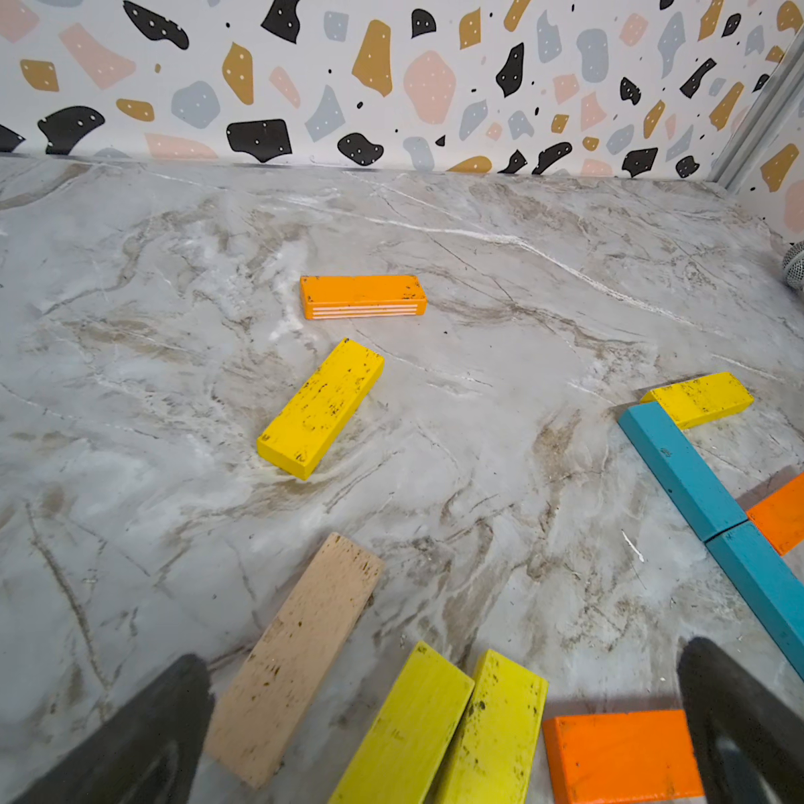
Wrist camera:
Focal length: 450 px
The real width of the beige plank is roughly 3.0 cm.
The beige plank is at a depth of 17.9 cm.
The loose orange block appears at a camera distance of 18.6 cm.
